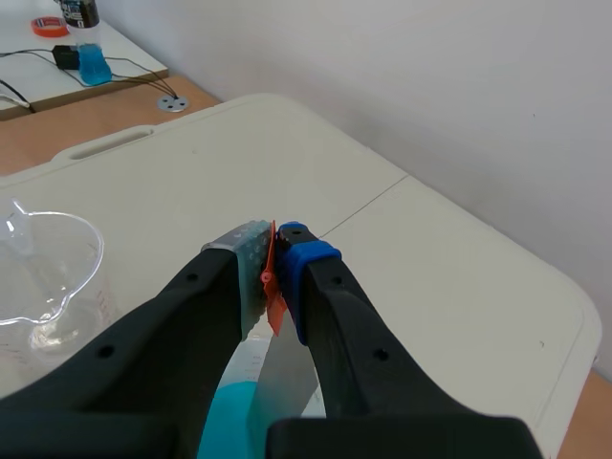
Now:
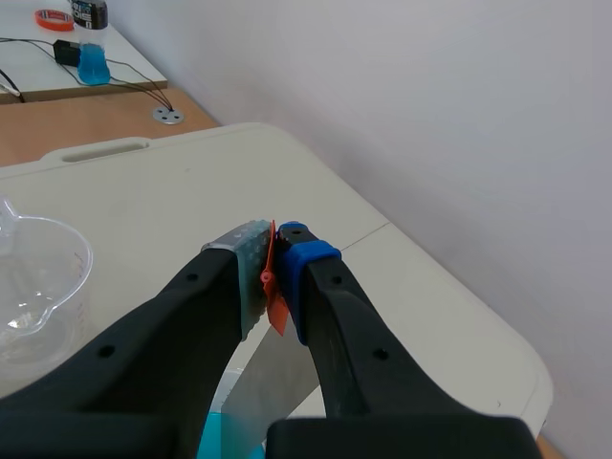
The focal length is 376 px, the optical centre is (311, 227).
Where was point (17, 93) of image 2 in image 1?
[27, 104]
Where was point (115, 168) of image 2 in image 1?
[122, 159]
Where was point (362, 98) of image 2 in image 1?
[364, 51]
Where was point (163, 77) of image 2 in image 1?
[164, 66]
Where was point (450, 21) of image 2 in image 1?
out of view
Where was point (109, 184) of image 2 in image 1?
[118, 175]
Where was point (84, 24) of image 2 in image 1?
[76, 24]
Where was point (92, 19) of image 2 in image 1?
[83, 17]
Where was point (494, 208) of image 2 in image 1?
[518, 145]
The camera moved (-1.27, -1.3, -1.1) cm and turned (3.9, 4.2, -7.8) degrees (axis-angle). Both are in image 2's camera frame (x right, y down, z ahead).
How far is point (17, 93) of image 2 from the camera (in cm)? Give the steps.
Match in image 1: (27, 104)
Lens distortion: small
With the camera's turn undone = (27, 104) rotated by (-3.9, -4.2, 7.8) degrees = (8, 85)
Disparity in x = 8 - 17 = -9 px, too small to triangulate
Estimated depth ~ 78.9 cm
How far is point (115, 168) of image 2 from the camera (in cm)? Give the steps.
Match in image 1: (122, 159)
Lens distortion: small
With the camera's turn undone = (122, 159) rotated by (-3.9, -4.2, 7.8) degrees = (99, 155)
Disparity in x = 99 - 115 = -16 px
Pixels from centre = 99 - 311 = -212 px
Depth = (focal length * move right - pixels from centre * move ahead) / disparity = (376 * (-1.27) - (-212) * (-1.1)) / (-16) = (-477.52 - 233.2) / (-16) = -710.72 / (-16) = 44.4 cm
